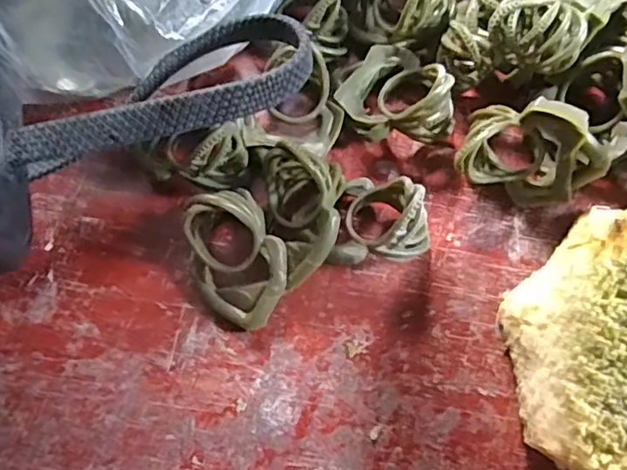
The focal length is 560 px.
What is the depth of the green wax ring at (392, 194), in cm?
17.7
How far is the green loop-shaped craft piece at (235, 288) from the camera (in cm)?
17.3
